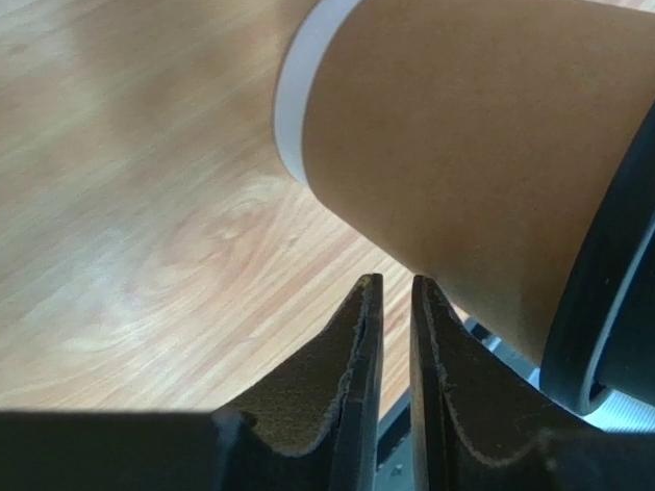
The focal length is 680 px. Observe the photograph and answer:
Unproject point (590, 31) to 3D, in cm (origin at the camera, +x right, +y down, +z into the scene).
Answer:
(4.8, -3.9, 11.7)

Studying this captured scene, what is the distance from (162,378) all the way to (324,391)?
10.5 centimetres

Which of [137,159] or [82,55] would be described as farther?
[137,159]

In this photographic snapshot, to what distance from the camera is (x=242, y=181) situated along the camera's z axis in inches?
6.58

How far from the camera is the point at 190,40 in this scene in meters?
0.136

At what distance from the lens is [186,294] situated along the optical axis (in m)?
0.171

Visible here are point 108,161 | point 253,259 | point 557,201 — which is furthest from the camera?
point 253,259

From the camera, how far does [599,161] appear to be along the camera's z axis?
0.105 m

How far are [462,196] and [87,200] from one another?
7.2 cm

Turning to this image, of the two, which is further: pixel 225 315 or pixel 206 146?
pixel 225 315

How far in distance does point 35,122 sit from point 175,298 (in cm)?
6.0

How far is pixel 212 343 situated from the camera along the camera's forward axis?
189 mm

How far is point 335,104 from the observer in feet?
0.482

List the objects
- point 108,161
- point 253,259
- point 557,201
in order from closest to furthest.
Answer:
point 557,201 → point 108,161 → point 253,259

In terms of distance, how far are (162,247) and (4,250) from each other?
0.118ft

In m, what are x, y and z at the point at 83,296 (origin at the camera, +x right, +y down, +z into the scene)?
(-0.050, 0.010, 0.147)

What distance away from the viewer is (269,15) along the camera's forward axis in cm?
14.8

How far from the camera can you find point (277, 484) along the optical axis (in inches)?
1.74

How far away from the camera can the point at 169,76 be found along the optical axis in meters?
0.136

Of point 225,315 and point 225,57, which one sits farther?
point 225,315

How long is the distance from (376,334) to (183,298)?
0.075 meters

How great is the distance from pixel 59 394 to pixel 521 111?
4.51 inches

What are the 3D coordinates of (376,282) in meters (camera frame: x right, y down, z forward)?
(0.010, 0.007, 0.139)
